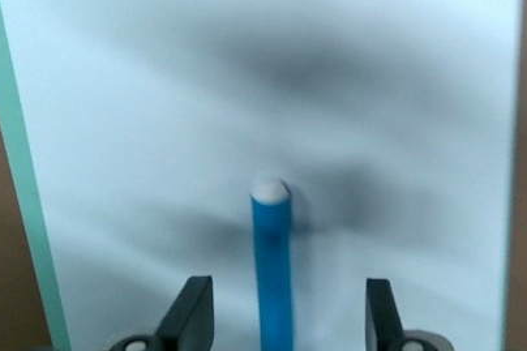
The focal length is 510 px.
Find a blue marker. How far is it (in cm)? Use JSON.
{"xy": [271, 196], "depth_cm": 21.8}
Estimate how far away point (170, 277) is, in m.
0.236
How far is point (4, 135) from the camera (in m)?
0.219
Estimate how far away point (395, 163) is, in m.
0.220
